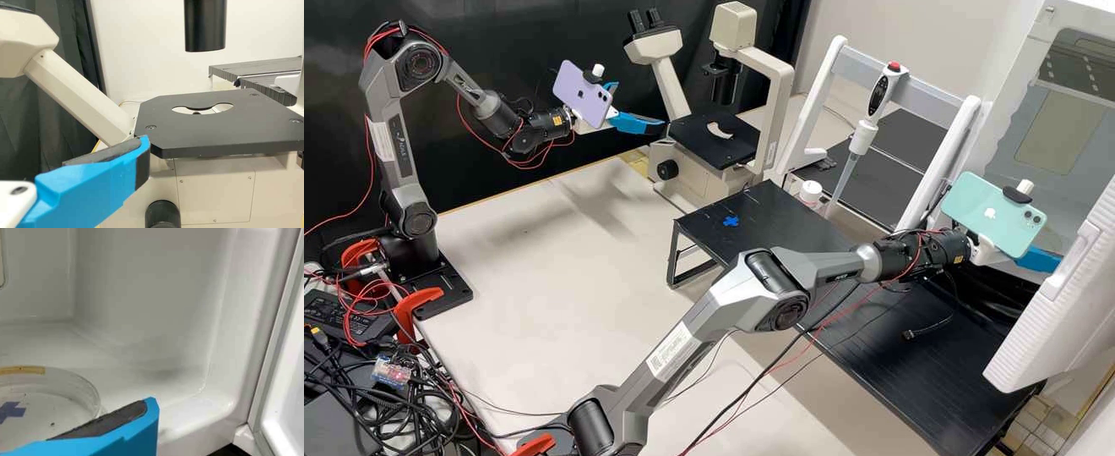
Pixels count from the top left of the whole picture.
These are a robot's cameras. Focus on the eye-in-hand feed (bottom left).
[INFO] pixel 61,391 depth value: 21 centimeters.
[INFO] the petri dish at 39,400 depth (from camera): 21 centimeters.
[INFO] Euclidean distance the petri dish at 39,400 to the white cabinet at 150,286: 14 centimeters.
[INFO] camera proximity pixel 72,410 vs the white cabinet at 150,286: Pixel 72,410.
